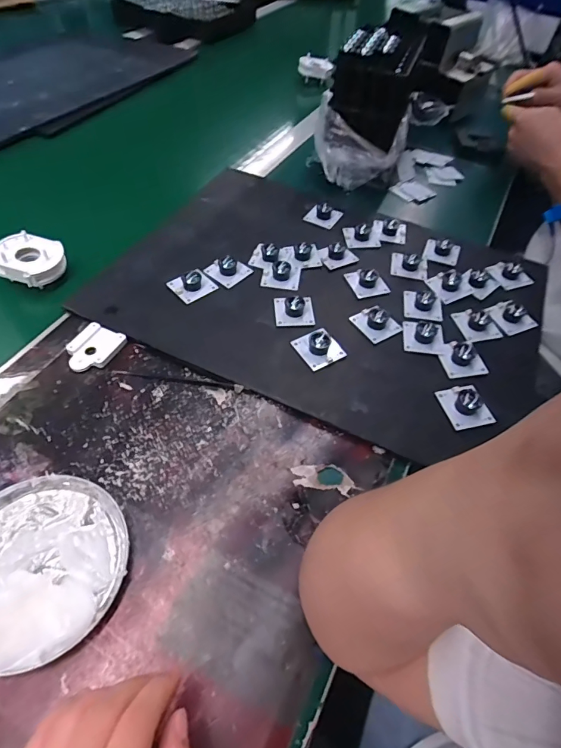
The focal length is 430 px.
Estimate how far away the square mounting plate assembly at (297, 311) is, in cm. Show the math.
Opposite edges: (274, 311), (313, 311)
Real size: about 4.4 cm
Size in pixels = 313 - 274 = 39 px
Depth = focal length * real size / size in pixels = 430 * 4.4 / 39 = 48.5 cm
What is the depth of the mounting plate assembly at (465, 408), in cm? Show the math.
Opposite edges: (435, 393), (496, 422)
Real size: about 6.5 cm
Size in pixels = sqrt((496 - 435)^2 + (422 - 393)^2) = 68 px
Depth = focal length * real size / size in pixels = 430 * 6.5 / 68 = 41.1 cm
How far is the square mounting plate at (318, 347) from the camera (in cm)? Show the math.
Opposite edges: (301, 358), (336, 340)
Real size: about 4.0 cm
Size in pixels = sqrt((336 - 301)^2 + (358 - 340)^2) = 39 px
Depth = focal length * real size / size in pixels = 430 * 4.0 / 39 = 44.1 cm
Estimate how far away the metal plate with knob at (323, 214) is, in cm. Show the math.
Opposite edges: (310, 209), (336, 223)
Real size: about 4.1 cm
Size in pixels = sqrt((336 - 310)^2 + (223 - 209)^2) = 30 px
Depth = focal length * real size / size in pixels = 430 * 4.1 / 30 = 58.8 cm
